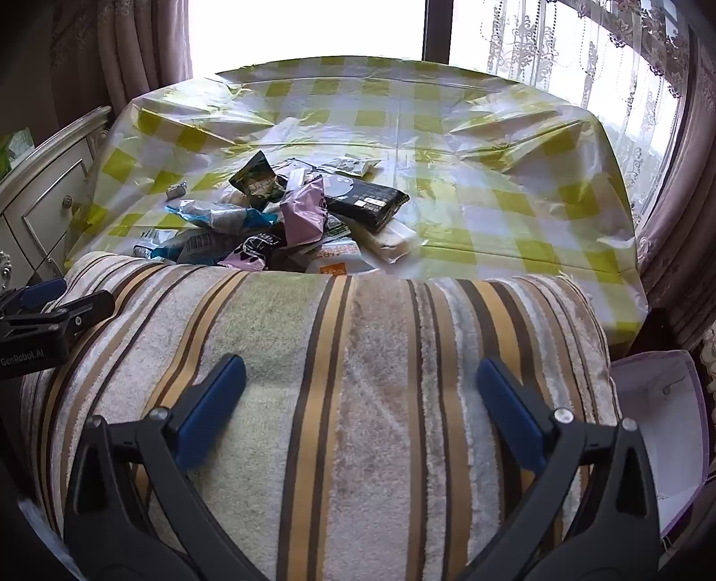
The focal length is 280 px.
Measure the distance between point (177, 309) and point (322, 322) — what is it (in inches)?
3.13

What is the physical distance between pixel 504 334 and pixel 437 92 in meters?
0.580

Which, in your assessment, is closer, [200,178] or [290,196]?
[290,196]

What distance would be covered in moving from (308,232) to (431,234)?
0.137 meters

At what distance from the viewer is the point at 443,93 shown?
48.5 cm

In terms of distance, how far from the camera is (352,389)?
10.0 centimetres

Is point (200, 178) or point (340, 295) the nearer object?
point (340, 295)

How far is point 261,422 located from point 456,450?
0.074 m

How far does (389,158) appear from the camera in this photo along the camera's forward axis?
40.2 cm

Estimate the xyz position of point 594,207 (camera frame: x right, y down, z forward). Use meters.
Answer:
(0.327, -0.100, 0.276)

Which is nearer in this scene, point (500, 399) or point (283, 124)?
point (500, 399)

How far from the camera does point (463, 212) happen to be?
0.308m

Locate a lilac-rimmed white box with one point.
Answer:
[662,429]

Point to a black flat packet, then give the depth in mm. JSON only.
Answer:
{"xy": [367, 201], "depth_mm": 262}

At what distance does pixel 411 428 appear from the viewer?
90 mm

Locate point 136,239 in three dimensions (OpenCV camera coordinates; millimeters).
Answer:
(-304, -52, 274)

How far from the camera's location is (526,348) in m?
0.106

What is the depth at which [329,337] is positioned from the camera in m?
0.113

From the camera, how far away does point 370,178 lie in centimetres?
35.4
